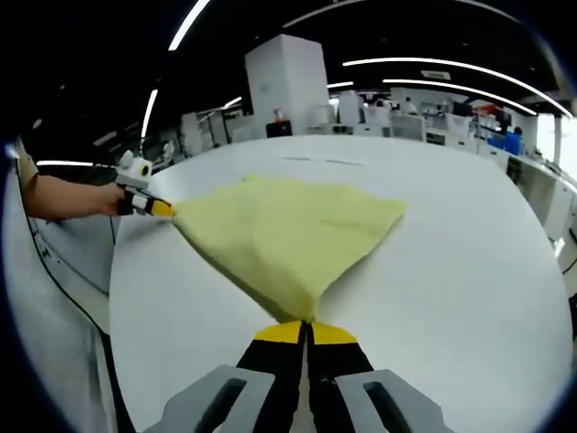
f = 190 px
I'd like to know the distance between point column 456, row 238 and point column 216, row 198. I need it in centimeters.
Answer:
Somewhere around 37.2 centimeters.
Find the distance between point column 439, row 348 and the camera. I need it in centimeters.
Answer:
I'd estimate 6.9 centimeters.
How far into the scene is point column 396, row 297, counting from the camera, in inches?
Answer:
It's roughly 4.5 inches from the lens.
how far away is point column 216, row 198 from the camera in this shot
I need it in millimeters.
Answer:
Depth: 342 millimeters.
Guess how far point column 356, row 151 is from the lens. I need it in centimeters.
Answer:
It's about 57.8 centimeters away.
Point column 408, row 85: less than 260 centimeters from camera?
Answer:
No.
